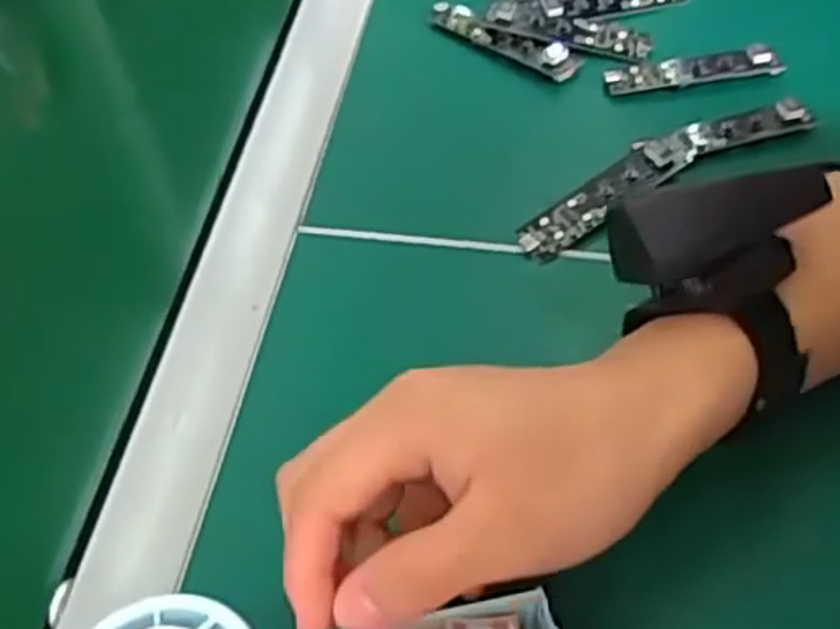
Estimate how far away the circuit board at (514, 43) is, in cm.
51.9
